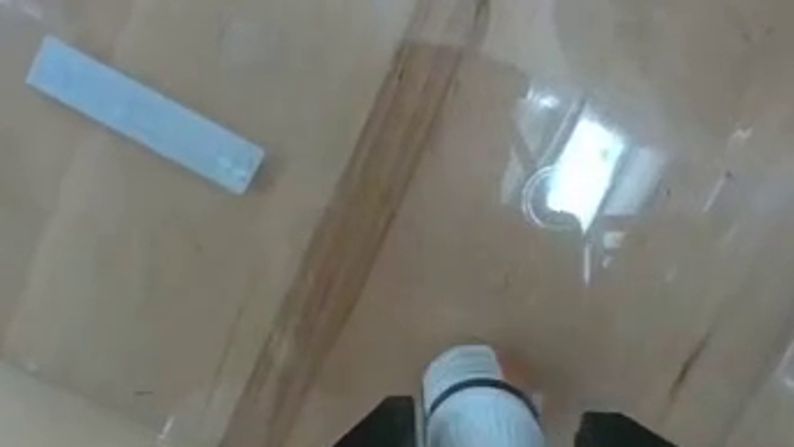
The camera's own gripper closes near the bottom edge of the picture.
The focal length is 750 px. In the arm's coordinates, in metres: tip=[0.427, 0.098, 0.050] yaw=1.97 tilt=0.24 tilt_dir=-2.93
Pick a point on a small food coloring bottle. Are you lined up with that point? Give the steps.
Small food coloring bottle: at (480, 436)
Where the gripper would land: (506, 434)
Gap right in the image ~ -0.004 m
Gap up in the image ~ 0.001 m
Image right, in the arm's axes = (cos(yaw), sin(yaw)) = (cos(1.97), sin(1.97)) = (-0.389, 0.921)
Image up, in the arm's axes = (-sin(yaw), cos(yaw)) = (-0.921, -0.389)
Move = gap right * image right + gap up * image up = -0.004 * (-0.389, 0.921) + 0.001 * (-0.921, -0.389) = (0.001, -0.004) m
New position = tip + move = (0.427, 0.098) + (0.001, -0.004) = (0.428, 0.094) m
Distance to move = sqrt(0.001**2 + (-0.004)**2) = 0.004 m
Lined up (within 0.02 m)? 0.004 < 0.02, so yes
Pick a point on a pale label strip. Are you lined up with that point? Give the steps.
Pale label strip: at (144, 116)
Where the gripper would land: (506, 434)
Gap right in the image ~ -0.060 m
Gap up in the image ~ 0.049 m
Image right, in the arm's axes = (cos(yaw), sin(yaw)) = (cos(1.97), sin(1.97)) = (-0.389, 0.921)
Image up, in the arm's axes = (-sin(yaw), cos(yaw)) = (-0.921, -0.389)
Move = gap right * image right + gap up * image up = -0.060 * (-0.389, 0.921) + 0.049 * (-0.921, -0.389) = (-0.022, -0.074) m
New position = tip + move = (0.427, 0.098) + (-0.022, -0.074) = (0.405, 0.024) m
Distance to move = sqrt((-0.022)**2 + (-0.074)**2) = 0.077 m
Lined up (within 0.02 m)? 0.077 >= 0.02, so no
